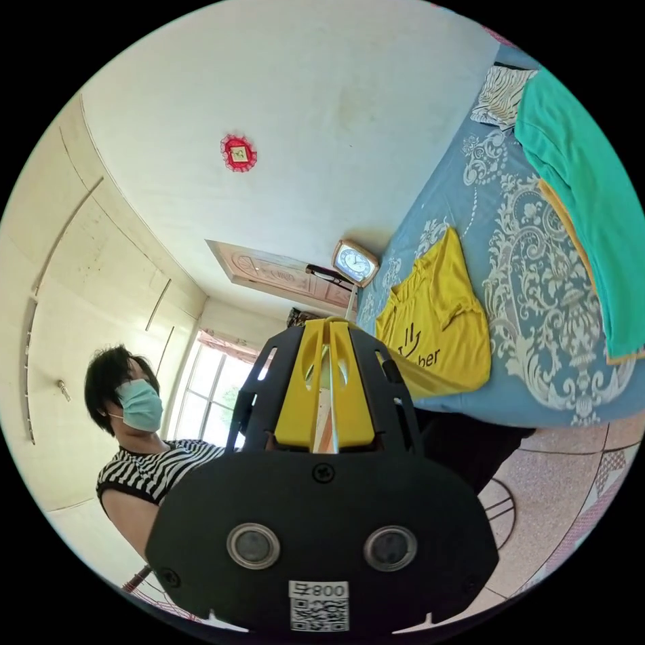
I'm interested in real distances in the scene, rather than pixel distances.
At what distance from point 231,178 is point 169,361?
388.8 cm

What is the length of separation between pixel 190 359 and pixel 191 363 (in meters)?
0.128

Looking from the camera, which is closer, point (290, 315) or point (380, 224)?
point (380, 224)

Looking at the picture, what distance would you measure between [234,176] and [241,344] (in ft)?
11.215

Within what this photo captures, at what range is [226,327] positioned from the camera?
13.192 feet

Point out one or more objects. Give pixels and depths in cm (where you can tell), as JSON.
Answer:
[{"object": "folded green garment", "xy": [587, 192]}, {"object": "bed cover", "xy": [539, 268]}, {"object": "shirt", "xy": [437, 321], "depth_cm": 54.6}]

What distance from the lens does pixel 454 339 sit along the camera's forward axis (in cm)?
43.5

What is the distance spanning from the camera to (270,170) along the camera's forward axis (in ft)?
3.360

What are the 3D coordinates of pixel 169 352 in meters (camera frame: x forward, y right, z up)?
(3.185, -3.225, -0.604)

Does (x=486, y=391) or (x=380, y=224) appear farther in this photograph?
(x=380, y=224)

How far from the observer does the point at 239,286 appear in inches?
123.75

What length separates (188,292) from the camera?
3.342m

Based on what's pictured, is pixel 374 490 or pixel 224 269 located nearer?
pixel 374 490

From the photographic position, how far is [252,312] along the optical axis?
4.167m

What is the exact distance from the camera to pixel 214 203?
1395mm

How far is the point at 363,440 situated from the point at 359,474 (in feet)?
0.050

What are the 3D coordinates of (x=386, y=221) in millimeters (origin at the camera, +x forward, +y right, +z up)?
(1209, 461, 727)

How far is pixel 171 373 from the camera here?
3388mm
